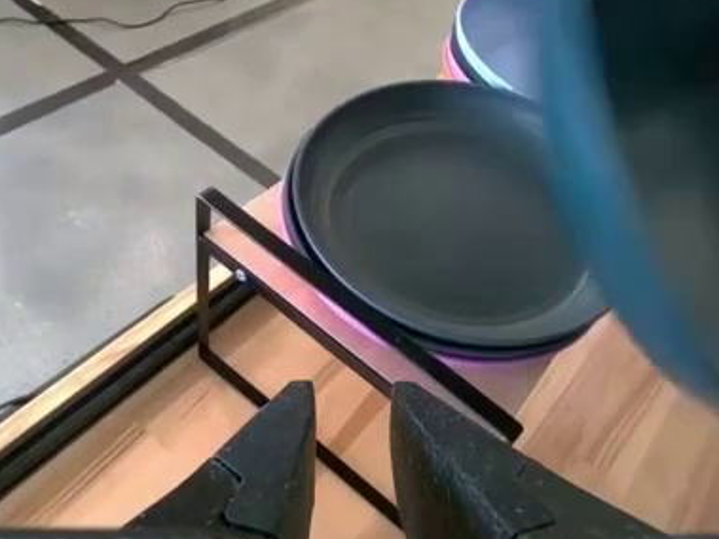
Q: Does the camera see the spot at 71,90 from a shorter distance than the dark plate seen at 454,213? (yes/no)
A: no
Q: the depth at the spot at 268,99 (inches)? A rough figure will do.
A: Approximately 85 inches.
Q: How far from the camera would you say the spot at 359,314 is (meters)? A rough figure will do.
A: Roughly 0.30 meters.
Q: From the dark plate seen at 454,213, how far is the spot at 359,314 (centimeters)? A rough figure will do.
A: My estimate is 9 centimeters.
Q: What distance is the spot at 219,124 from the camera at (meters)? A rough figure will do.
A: The camera is 2.02 meters from the spot at 219,124.
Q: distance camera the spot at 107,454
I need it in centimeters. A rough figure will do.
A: Approximately 40 centimeters.
